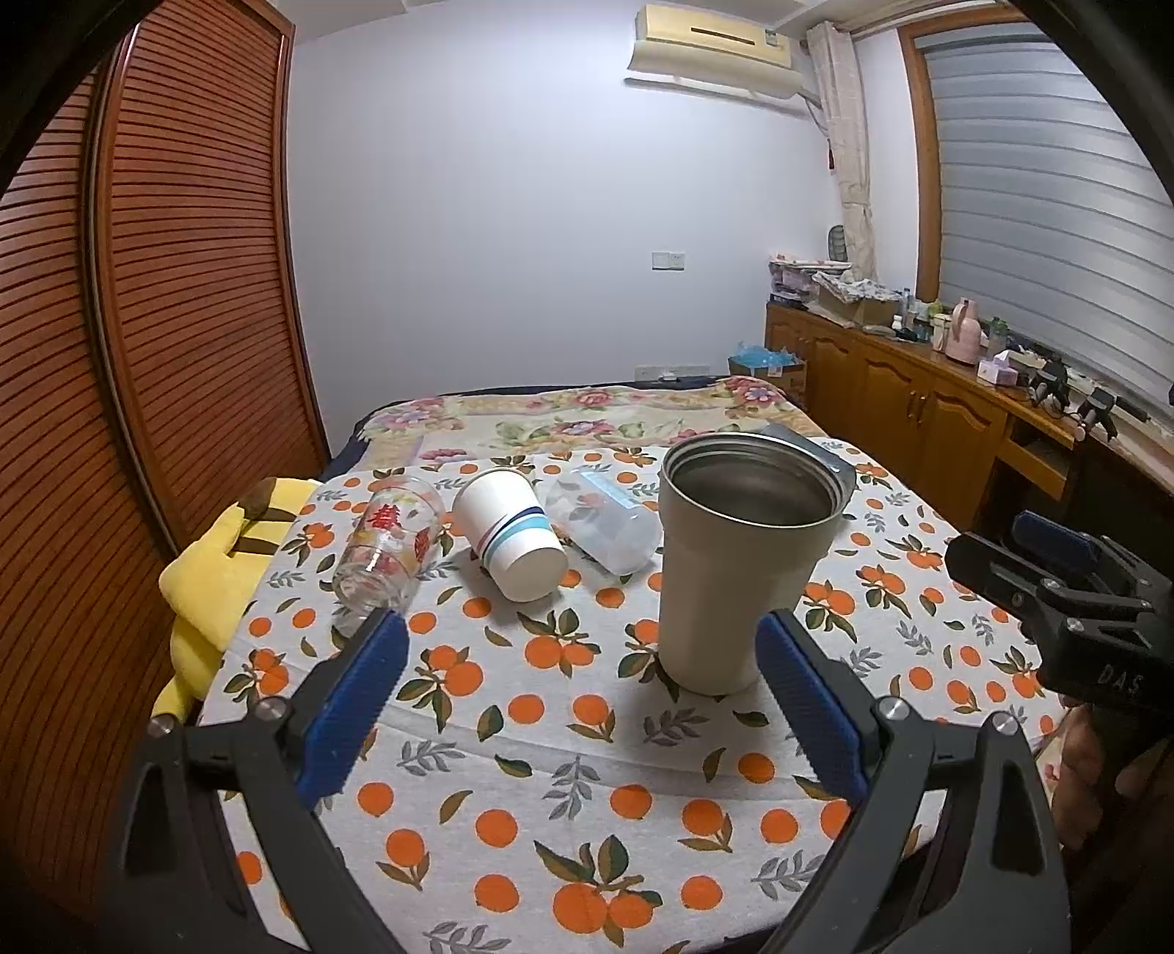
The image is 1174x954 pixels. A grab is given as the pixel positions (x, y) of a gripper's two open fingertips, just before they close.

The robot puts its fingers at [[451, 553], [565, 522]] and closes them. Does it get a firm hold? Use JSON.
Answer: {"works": true}

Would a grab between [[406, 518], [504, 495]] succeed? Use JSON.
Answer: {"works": false, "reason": "slips"}

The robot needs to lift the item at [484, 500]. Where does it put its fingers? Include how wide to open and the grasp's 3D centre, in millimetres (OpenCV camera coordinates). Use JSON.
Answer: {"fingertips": [[459, 550], [558, 522]], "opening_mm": 78, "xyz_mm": [-55, 36, 327]}

